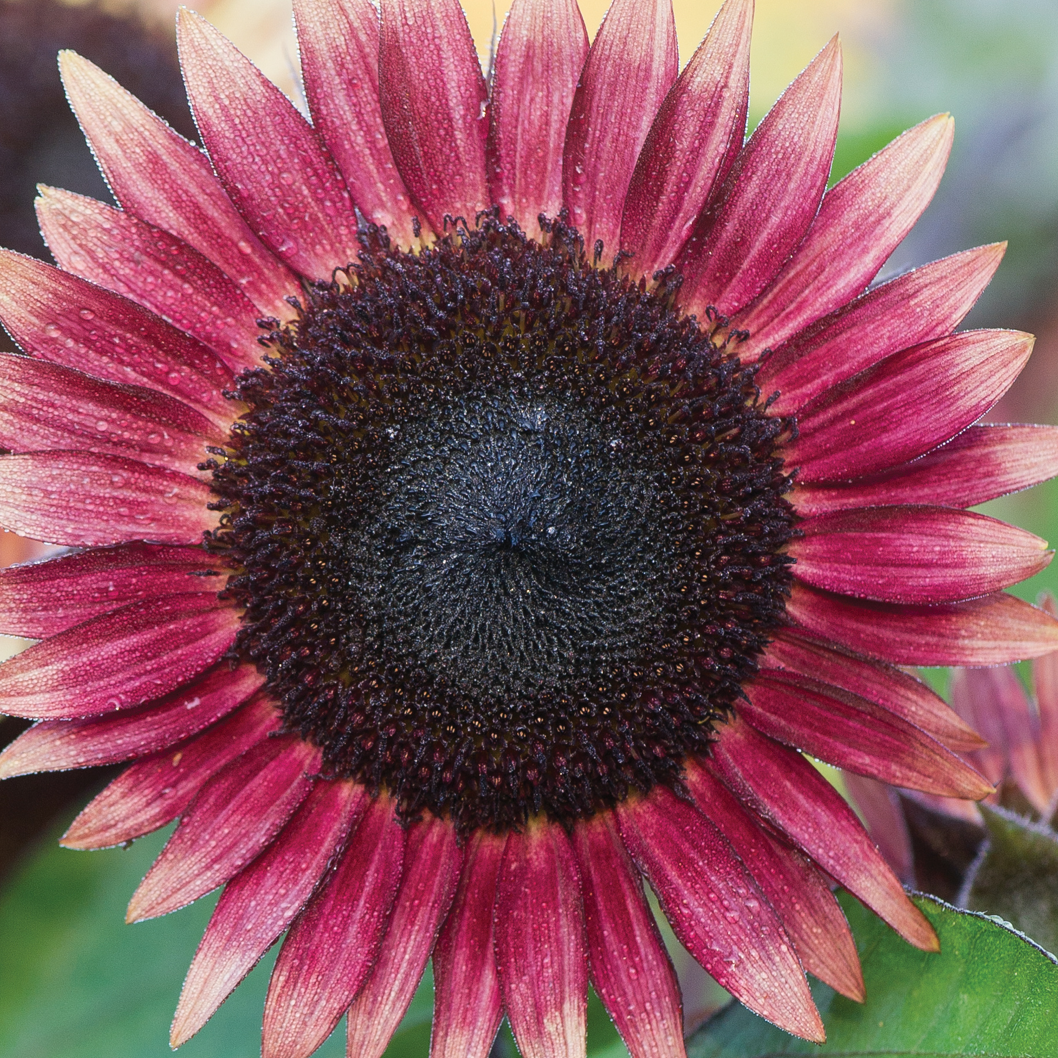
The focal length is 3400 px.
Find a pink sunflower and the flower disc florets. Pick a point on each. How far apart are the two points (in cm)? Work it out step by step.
Pink sunflower: pixel (499, 514), depth ~ 33.3 cm
Flower disc florets: pixel (504, 529), depth ~ 33.2 cm
Difference in the image plane ~ 0.2 cm
Depth difference = 33.3 - 33.2 = 0.1 cm
Straight-line distance = sqrt(difference in the image plane**2 + depth difference**2) = sqrt(0.2**2 + 0.1**2) = 0.2 cm
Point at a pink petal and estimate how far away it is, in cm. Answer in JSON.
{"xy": [634, 970], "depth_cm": 33.4}
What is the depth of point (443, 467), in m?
0.338
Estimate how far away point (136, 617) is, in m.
0.339
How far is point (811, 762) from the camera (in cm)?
33.4
